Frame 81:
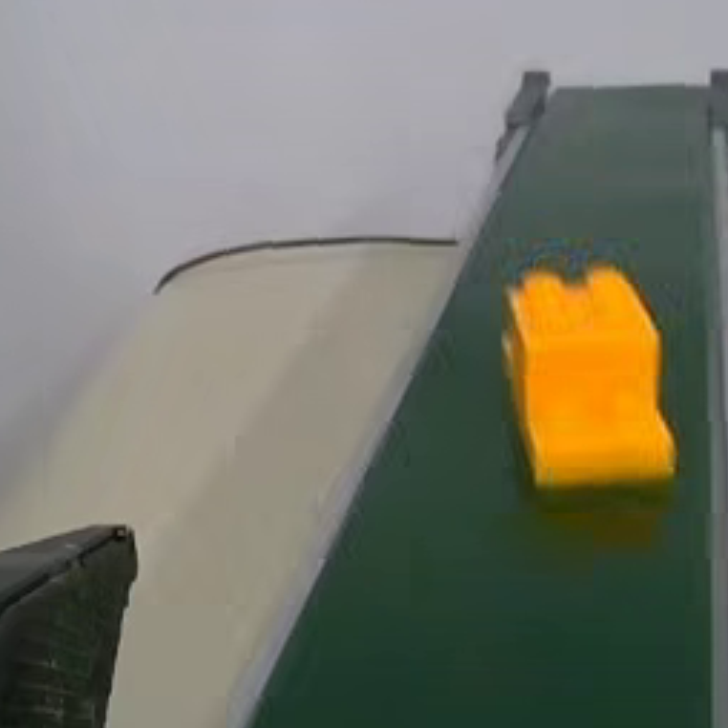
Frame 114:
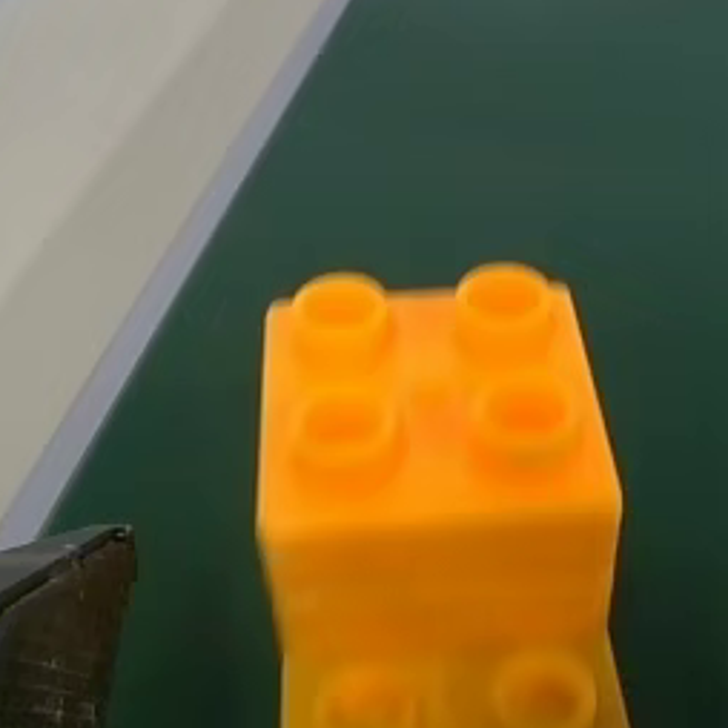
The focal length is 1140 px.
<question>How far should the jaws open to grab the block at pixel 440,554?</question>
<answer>2.9 cm</answer>
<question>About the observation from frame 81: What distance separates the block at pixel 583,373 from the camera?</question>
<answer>24.6 cm</answer>
